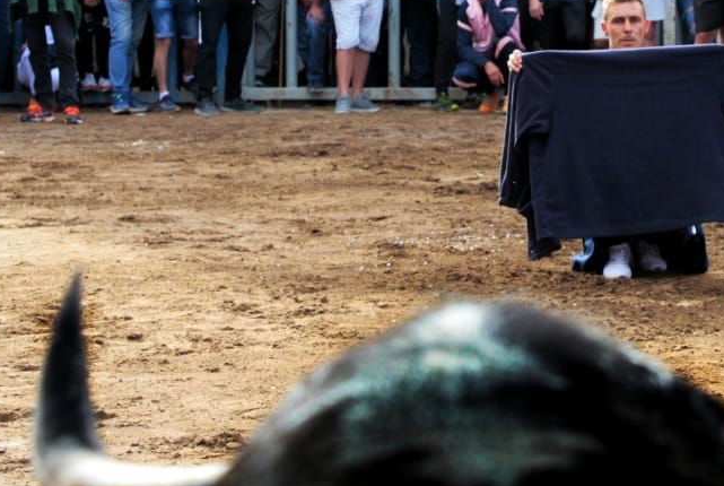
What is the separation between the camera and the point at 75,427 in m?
2.22

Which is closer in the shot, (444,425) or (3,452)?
(444,425)

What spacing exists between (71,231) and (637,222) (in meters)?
3.14

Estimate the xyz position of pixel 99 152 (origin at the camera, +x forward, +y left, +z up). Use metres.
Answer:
(14.17, 1.60, 0.56)

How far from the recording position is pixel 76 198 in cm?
1224

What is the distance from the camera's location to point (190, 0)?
54.5 ft

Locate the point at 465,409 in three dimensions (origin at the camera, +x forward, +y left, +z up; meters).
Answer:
(1.57, -0.07, -0.11)

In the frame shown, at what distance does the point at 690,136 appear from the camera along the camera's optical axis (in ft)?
30.1

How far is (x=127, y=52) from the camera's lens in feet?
54.4

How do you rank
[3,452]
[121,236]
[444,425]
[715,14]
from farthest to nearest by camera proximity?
[715,14] > [121,236] > [3,452] > [444,425]

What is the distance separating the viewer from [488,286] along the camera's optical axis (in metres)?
9.37

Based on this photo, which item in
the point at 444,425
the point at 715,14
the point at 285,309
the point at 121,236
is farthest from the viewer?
the point at 715,14

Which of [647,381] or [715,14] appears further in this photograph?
[715,14]

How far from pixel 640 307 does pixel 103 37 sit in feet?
30.6

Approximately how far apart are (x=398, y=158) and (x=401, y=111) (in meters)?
2.95

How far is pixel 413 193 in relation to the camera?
1218 cm

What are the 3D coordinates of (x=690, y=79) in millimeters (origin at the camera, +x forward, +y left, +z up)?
(9253, -1341, 665)

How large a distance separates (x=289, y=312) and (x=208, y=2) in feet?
25.6

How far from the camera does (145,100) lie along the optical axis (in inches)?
671

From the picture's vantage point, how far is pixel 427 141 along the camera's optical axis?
47.3 ft

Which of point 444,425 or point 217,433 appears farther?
point 217,433

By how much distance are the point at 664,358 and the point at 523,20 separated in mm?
8583

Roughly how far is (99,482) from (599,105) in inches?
289
